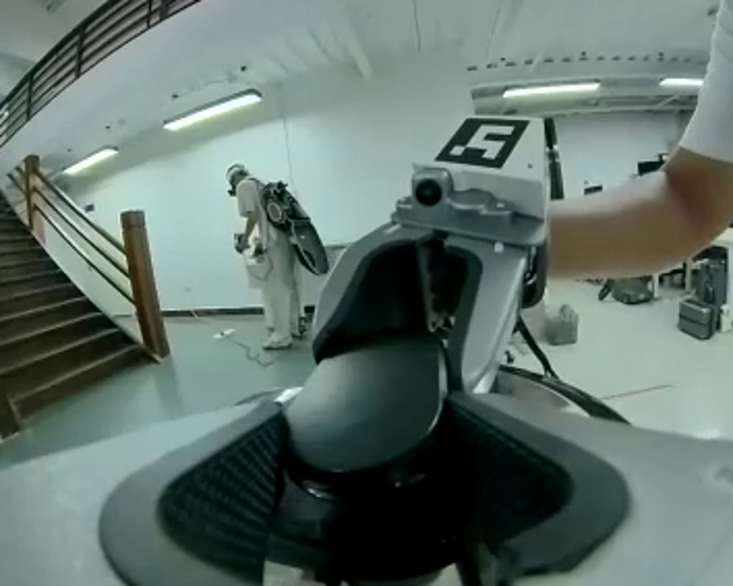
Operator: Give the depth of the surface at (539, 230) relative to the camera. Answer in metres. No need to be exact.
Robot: roughly 0.16 m
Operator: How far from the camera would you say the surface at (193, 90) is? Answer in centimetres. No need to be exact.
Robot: roughly 263 cm
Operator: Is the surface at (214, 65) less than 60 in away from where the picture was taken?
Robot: no
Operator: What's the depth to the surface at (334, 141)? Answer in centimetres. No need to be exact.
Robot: roughly 296 cm
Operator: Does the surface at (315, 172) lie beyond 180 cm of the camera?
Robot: yes
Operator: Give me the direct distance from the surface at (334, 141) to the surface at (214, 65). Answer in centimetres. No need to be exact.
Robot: roughly 142 cm
